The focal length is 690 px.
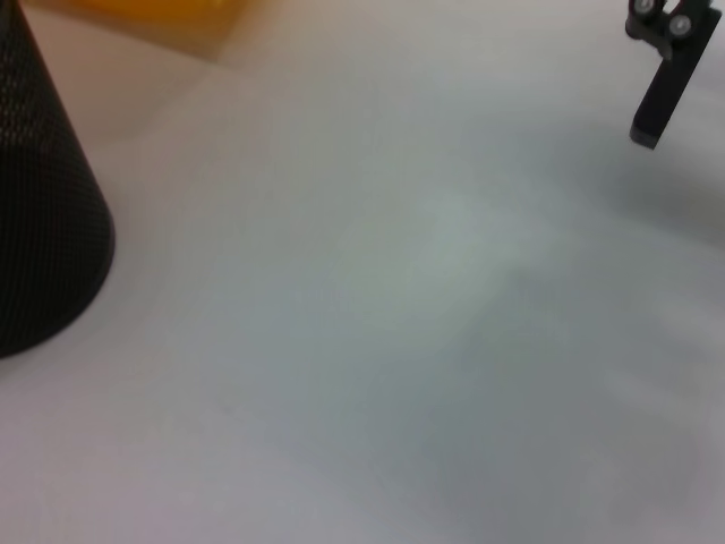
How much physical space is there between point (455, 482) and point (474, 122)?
141 millimetres

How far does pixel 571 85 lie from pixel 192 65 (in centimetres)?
15.5

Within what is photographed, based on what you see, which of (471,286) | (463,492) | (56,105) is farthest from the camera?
(471,286)

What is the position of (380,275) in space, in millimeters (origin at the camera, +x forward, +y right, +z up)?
(238, 9, 0)

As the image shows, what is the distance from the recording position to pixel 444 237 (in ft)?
0.811

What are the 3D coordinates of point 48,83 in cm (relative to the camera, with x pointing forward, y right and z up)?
(17.0, -7.5, 4.7)

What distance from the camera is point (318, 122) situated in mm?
270

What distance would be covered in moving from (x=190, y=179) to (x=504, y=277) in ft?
0.388

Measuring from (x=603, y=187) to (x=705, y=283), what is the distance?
0.163ft

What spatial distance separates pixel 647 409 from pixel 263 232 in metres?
0.139

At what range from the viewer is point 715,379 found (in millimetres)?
227

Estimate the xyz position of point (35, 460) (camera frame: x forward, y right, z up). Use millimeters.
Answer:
(201, -92, -54)

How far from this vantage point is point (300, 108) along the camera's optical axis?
0.894ft

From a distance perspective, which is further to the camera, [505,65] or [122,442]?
[505,65]

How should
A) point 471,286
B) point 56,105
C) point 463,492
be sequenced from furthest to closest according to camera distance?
1. point 471,286
2. point 463,492
3. point 56,105

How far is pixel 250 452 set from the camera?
0.676 feet

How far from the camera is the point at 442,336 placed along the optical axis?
0.228m

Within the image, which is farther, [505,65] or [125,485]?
[505,65]

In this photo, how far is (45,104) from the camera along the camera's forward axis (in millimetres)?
170

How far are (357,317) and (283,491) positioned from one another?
0.197ft

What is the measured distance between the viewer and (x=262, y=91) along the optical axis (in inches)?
10.85

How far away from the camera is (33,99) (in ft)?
0.534

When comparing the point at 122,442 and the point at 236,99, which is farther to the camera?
the point at 236,99
